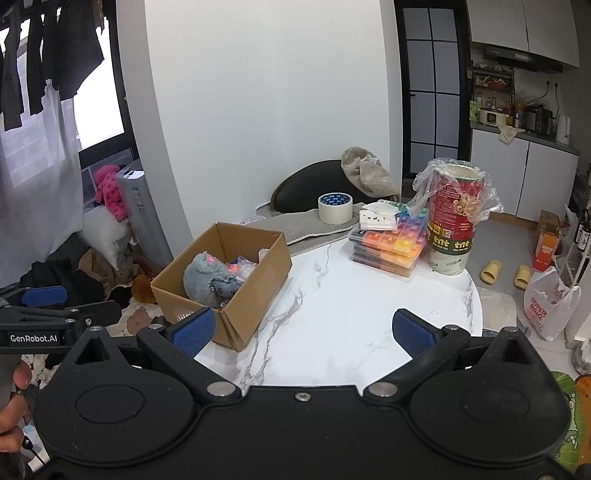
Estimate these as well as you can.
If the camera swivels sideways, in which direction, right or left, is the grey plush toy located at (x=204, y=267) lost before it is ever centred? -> right
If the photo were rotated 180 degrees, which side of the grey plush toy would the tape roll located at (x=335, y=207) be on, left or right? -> left
